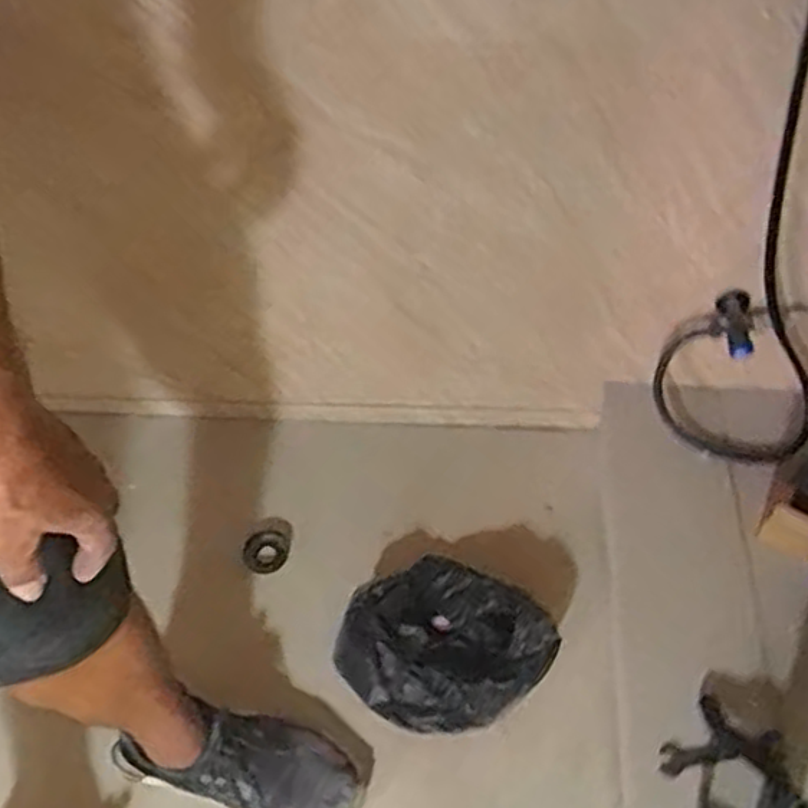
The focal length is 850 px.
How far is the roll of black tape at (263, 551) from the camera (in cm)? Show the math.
Opposite edges: (241, 551), (290, 551)
True span ≈ 6.9 cm
Span in pixels = 290 - 241 = 49 px
Distance from the camera = focal length * true span / span in pixels = 850 * 6.9 / 49 = 119.7 cm
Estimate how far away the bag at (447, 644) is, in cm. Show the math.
Opposite edges: (335, 641), (562, 641)
True span ≈ 29.4 cm
Span in pixels = 562 - 335 = 227 px
Distance from the camera = focal length * true span / span in pixels = 850 * 29.4 / 227 = 110.1 cm
